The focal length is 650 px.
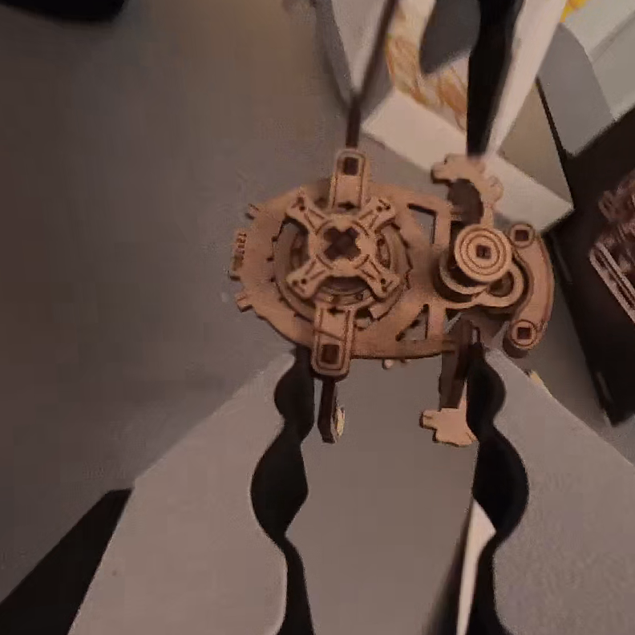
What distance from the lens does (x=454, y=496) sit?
0.282 m

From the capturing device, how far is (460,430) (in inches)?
5.84

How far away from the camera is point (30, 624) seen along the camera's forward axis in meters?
0.074

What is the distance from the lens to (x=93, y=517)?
0.294 feet

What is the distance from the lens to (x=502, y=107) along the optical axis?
0.152m

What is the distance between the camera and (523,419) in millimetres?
102
